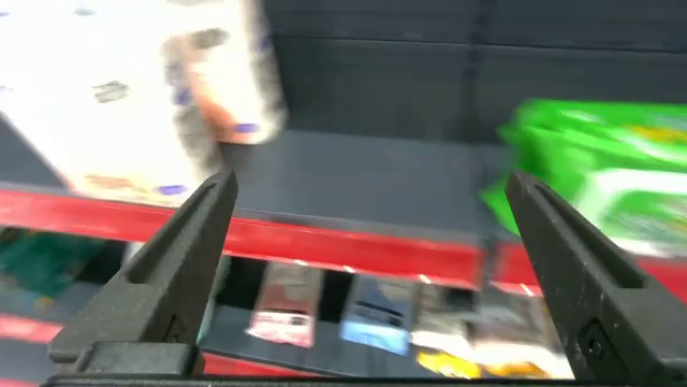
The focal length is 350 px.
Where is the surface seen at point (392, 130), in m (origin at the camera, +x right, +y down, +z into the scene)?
(0.060, -0.076, 0.425)

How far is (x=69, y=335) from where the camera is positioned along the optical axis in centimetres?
6.5

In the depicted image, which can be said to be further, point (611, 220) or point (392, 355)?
point (392, 355)

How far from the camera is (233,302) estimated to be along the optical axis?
2.381ft

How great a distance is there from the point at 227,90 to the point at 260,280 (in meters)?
0.485

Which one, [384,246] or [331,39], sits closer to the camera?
[384,246]

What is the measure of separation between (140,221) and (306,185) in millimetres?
169

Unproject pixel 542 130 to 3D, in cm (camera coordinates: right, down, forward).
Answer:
(13.6, -4.3, 23.8)

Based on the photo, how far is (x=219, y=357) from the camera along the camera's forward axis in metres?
0.656

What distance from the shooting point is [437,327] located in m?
0.652

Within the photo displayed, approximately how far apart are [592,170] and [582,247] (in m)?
0.177

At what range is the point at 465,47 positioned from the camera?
0.486 metres

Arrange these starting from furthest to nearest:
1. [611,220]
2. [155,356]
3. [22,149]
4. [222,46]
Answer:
[22,149], [222,46], [611,220], [155,356]

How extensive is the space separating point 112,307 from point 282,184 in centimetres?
29.5

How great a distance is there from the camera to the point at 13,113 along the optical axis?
266 mm

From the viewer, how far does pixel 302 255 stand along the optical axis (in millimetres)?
330

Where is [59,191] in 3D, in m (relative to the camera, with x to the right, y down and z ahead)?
(-0.306, -0.002, 0.373)

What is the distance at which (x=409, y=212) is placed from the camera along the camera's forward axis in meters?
0.328

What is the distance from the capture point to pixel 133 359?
6.0cm

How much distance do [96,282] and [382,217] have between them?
0.763m

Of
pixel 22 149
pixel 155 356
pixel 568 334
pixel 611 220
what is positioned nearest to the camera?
pixel 155 356

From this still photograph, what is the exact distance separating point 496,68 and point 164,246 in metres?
0.512

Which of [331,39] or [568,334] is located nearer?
[568,334]
